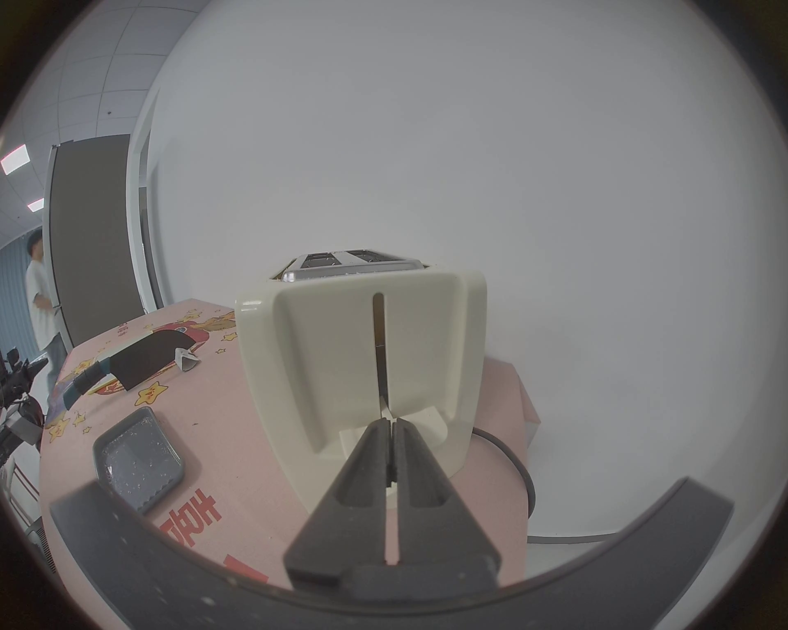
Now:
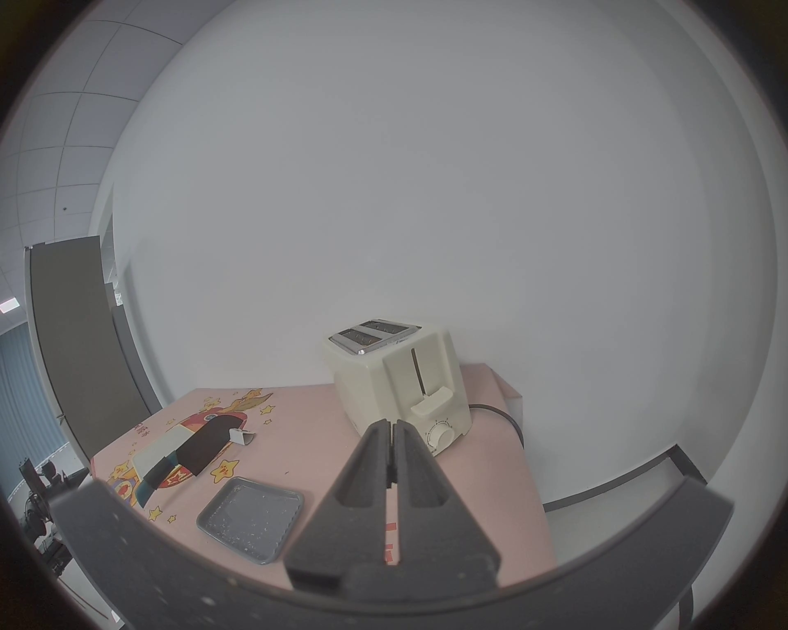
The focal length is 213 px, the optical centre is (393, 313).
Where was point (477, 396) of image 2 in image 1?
[488, 413]
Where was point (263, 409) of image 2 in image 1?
[228, 335]
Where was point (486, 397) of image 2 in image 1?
[500, 420]
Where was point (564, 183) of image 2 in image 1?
[682, 158]
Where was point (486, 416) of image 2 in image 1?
[491, 458]
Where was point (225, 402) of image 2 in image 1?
[203, 317]
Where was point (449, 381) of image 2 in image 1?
[451, 394]
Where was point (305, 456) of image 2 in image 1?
[224, 411]
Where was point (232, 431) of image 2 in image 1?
[177, 351]
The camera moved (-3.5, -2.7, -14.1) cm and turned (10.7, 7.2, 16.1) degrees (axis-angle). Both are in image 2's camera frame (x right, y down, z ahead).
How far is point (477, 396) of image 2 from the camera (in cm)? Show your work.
In image 1: (488, 413)
Lens distortion: too large to triangulate
Estimated depth ≈ 33.9 cm
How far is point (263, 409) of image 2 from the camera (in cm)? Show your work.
In image 1: (228, 335)
Lens distortion: too large to triangulate
Estimated depth ≈ 44.9 cm
